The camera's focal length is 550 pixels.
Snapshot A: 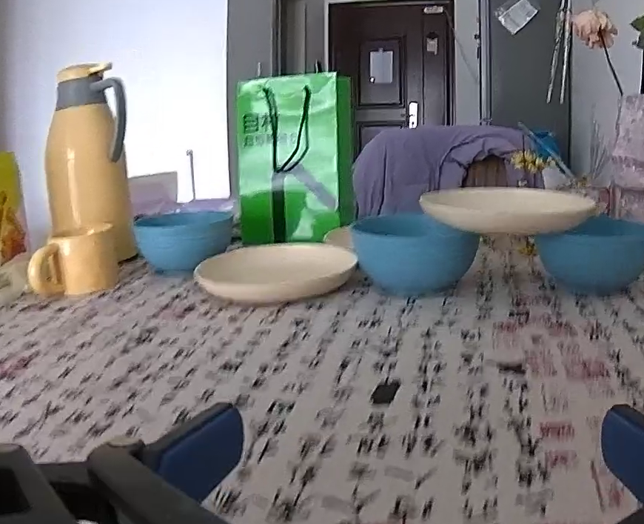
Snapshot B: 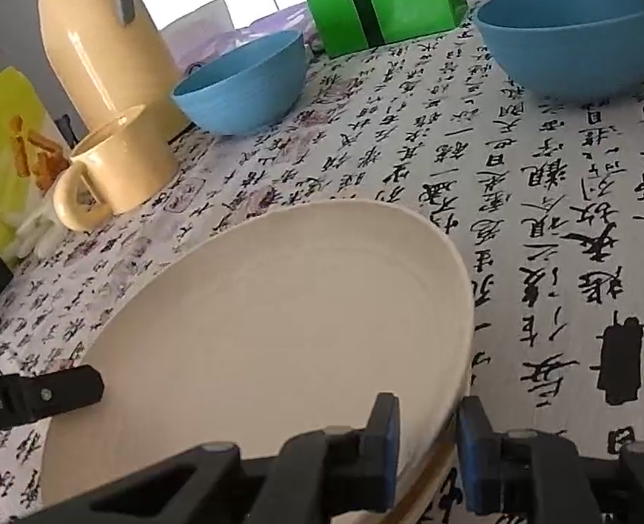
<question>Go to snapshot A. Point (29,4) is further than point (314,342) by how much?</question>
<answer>2.76 meters</answer>
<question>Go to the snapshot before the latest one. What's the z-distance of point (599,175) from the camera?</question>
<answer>2.34 meters</answer>
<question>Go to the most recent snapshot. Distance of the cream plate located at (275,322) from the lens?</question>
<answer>0.24 meters</answer>
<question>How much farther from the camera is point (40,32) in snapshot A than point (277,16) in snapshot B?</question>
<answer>2.54 meters</answer>
